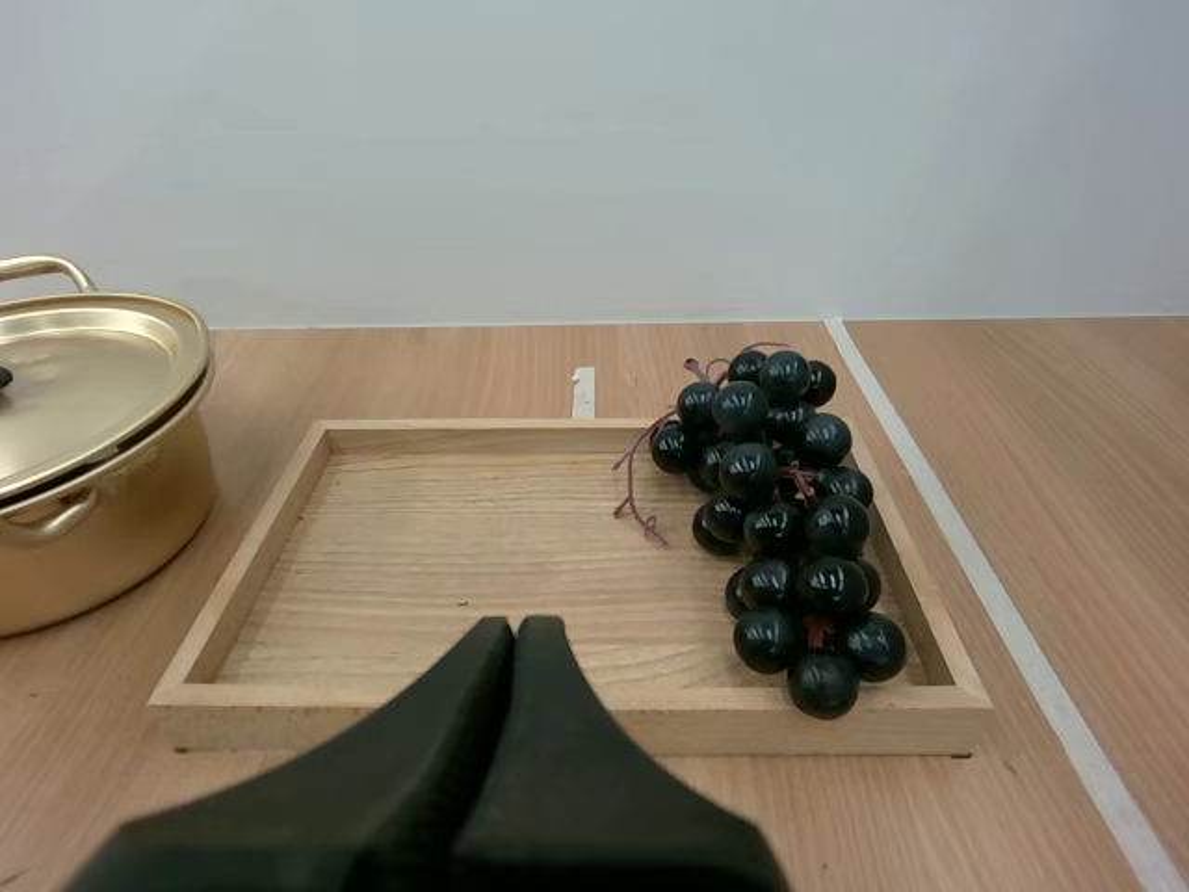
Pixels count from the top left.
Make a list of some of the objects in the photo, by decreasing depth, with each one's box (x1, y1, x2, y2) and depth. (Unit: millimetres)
1. wooden tray: [150, 420, 990, 754], 301 mm
2. black grape bunch: [615, 344, 907, 719], 270 mm
3. gold metal pot: [0, 256, 216, 636], 248 mm

